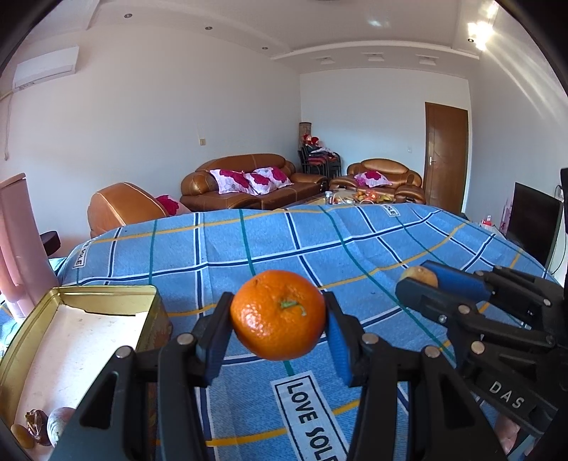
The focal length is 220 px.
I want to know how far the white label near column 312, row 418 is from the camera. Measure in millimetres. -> 120 millimetres
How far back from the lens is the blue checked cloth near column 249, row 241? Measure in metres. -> 0.332 metres
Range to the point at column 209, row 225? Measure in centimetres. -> 34.2 centimetres
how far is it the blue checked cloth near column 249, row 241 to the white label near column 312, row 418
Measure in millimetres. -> 259 millimetres
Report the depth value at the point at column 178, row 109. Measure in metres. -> 2.071 metres
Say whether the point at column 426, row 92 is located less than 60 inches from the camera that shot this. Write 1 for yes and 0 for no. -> 0
